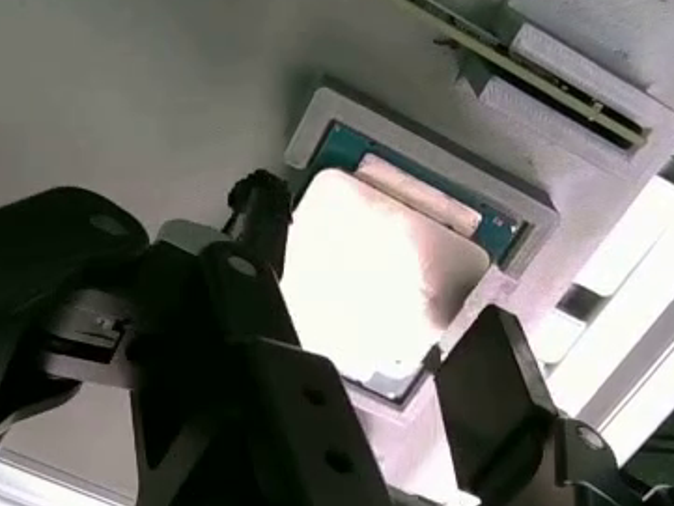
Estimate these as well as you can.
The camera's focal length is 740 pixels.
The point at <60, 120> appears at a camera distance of 7 inches.
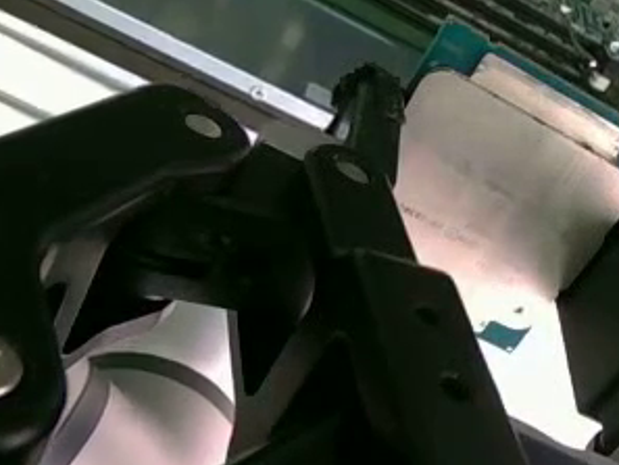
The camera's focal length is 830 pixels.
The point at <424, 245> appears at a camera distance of 6 inches.
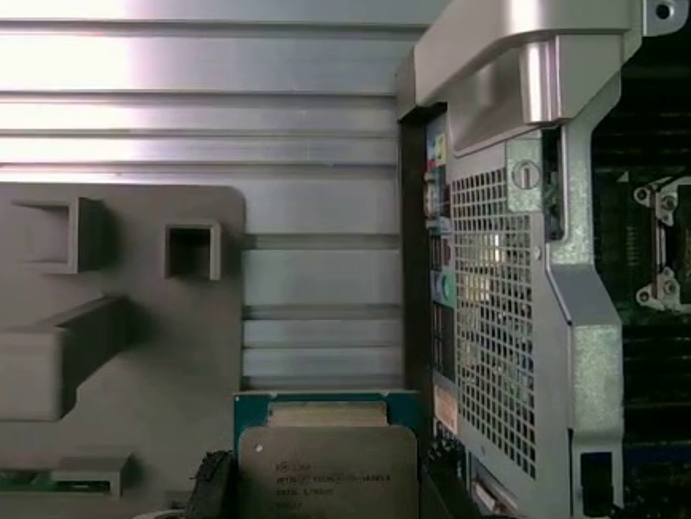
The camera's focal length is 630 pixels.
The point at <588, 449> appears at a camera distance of 8 inches.
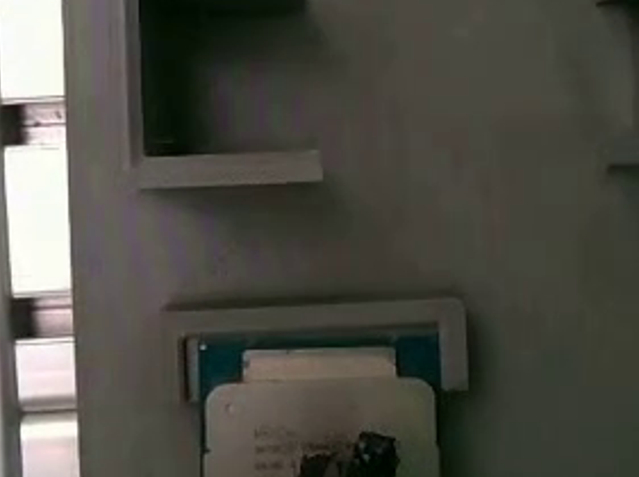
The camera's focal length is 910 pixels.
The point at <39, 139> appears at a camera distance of 7 inches.
